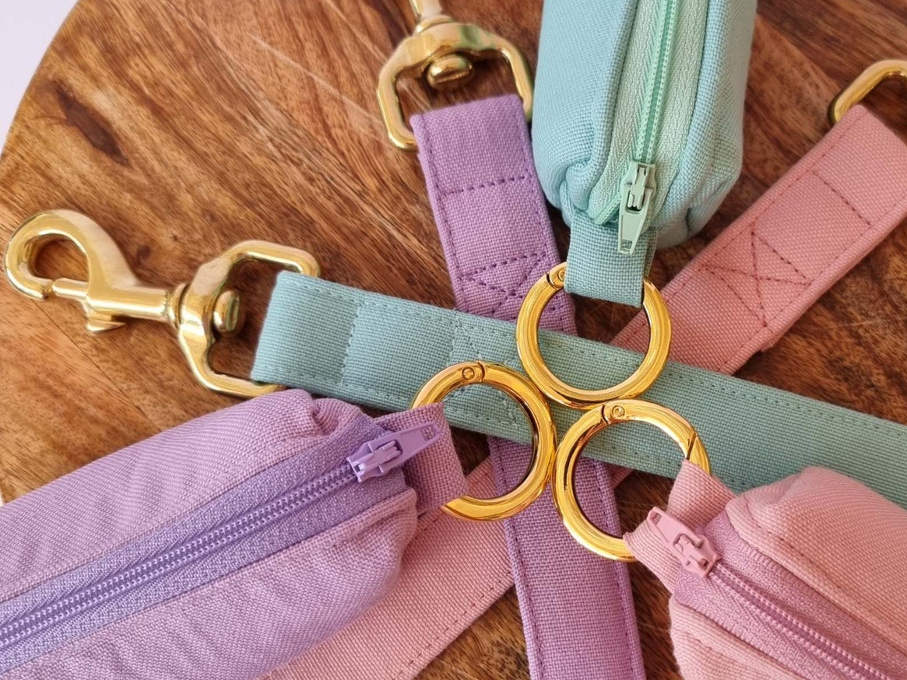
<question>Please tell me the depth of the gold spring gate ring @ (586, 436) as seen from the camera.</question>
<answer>The depth is 320 millimetres.</answer>
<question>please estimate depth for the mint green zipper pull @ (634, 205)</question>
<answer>Estimated at 313 millimetres.</answer>
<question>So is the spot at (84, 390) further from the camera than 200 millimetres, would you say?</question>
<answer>yes</answer>
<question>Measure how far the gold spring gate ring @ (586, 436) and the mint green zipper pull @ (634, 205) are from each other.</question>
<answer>About 49 millimetres apart.</answer>
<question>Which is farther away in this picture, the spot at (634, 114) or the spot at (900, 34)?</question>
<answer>I'd go with the spot at (900, 34).</answer>
